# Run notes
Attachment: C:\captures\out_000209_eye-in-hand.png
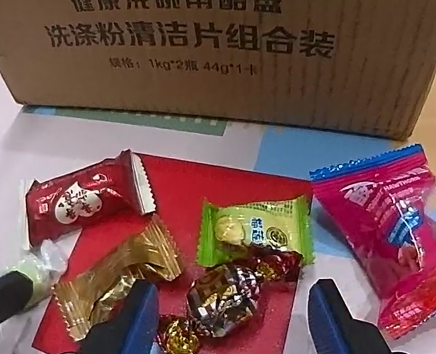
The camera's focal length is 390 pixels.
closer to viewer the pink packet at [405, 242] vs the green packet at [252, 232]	pink packet
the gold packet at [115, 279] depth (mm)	139
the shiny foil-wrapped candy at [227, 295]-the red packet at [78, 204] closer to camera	shiny foil-wrapped candy
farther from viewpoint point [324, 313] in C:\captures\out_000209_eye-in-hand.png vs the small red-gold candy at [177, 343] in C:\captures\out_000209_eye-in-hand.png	small red-gold candy at [177, 343] in C:\captures\out_000209_eye-in-hand.png
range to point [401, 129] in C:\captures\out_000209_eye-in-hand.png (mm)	171
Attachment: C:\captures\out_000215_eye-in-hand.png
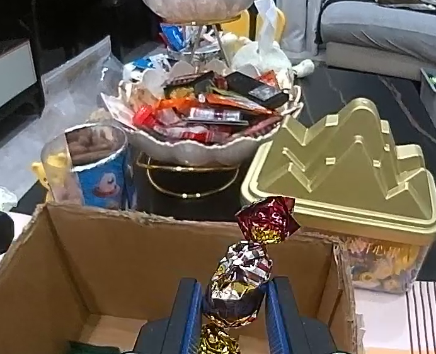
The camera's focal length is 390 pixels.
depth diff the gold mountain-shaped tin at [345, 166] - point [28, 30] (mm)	-1213
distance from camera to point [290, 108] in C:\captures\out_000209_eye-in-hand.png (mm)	178
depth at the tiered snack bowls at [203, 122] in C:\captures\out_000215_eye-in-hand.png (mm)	488
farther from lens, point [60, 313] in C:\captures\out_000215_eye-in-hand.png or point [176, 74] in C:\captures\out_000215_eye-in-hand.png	point [176, 74] in C:\captures\out_000215_eye-in-hand.png
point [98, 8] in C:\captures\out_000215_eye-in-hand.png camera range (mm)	1819
